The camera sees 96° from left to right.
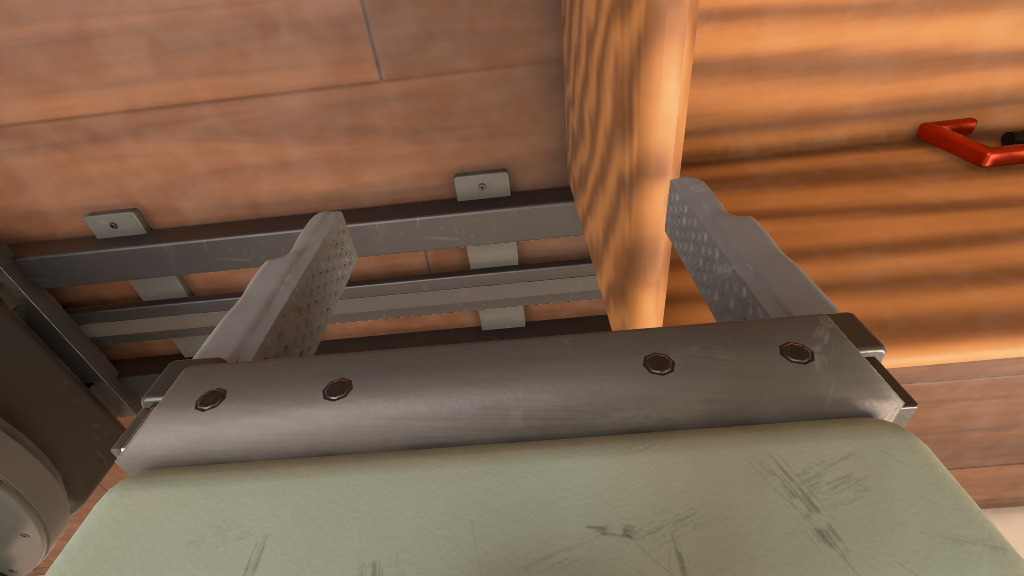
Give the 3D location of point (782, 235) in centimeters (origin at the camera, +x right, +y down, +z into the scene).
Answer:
(20.9, -4.1, 35.9)

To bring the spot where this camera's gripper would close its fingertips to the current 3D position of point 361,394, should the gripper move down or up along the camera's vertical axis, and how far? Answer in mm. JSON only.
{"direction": "down", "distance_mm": 40}

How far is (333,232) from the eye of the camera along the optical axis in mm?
149

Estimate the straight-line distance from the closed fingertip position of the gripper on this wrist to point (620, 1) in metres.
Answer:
0.114

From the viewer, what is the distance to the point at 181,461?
0.066 meters

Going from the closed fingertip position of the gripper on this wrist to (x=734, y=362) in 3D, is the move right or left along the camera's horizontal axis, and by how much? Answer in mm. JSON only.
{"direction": "right", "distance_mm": 36}

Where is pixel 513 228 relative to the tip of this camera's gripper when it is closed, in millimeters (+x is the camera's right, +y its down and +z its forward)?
(4, -41, 338)

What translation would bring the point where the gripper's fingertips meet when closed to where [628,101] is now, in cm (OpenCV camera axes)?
(5.2, -5.7, 3.8)

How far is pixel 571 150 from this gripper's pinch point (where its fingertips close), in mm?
304

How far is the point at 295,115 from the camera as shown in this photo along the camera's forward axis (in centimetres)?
46.4

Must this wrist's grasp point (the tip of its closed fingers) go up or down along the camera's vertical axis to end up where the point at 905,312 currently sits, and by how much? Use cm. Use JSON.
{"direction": "down", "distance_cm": 3.8}

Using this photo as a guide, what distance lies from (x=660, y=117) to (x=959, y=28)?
1.484 ft

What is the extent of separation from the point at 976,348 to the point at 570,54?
33.0 centimetres

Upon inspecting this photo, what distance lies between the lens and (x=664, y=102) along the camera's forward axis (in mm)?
174

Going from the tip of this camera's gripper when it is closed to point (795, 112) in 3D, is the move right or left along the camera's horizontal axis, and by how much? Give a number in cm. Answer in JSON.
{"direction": "right", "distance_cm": 28.2}

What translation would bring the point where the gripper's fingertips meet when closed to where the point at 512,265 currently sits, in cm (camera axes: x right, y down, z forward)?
(0.3, -0.3, 39.7)

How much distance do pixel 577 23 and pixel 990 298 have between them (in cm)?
31.3

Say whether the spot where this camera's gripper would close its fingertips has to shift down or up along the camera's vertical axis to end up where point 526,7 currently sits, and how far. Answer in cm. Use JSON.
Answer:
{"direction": "up", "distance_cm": 22.6}

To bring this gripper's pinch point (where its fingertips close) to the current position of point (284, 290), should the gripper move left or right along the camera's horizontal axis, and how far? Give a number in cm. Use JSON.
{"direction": "left", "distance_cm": 5.8}

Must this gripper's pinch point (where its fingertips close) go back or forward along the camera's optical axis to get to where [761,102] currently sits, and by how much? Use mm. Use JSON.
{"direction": "forward", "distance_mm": 289}
